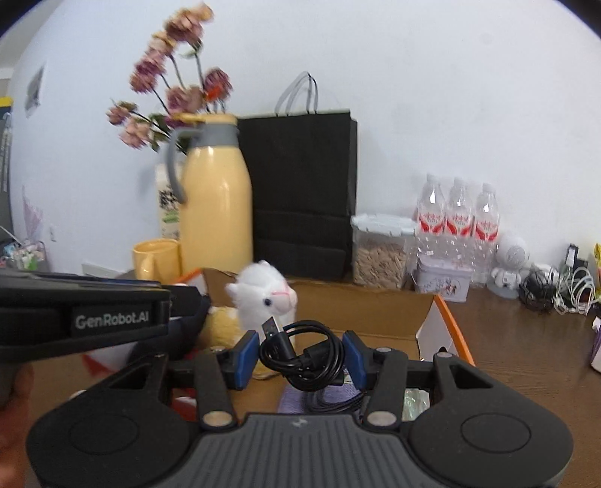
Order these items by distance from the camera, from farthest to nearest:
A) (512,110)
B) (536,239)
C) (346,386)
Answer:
(536,239) → (512,110) → (346,386)

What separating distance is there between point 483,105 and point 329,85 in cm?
35.1

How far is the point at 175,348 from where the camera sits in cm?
24.2

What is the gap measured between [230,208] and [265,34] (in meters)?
0.502

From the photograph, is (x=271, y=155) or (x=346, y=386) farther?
(x=271, y=155)

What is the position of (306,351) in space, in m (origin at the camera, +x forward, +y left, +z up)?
(0.138, -0.002, -0.041)

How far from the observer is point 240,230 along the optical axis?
475 mm

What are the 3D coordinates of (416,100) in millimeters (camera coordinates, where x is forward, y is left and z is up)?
(483, -246, 367)

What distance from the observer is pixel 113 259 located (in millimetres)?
941

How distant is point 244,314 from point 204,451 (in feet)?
0.679

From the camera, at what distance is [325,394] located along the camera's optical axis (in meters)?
0.244

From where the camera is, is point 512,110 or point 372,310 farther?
point 512,110

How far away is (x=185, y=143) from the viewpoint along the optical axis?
0.549 meters

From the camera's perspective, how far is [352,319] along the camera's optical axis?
358 mm

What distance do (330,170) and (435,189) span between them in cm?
22.6

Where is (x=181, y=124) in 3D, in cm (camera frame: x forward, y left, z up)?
(46.2, 23.8, 28.9)

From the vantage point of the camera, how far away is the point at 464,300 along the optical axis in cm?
46.2

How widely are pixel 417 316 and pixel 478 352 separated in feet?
0.356

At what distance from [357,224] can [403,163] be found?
19.9cm

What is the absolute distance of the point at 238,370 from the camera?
3.67 inches

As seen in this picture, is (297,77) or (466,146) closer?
(466,146)

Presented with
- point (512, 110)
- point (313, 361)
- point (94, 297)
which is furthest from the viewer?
point (512, 110)

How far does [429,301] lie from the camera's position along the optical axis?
0.324 m
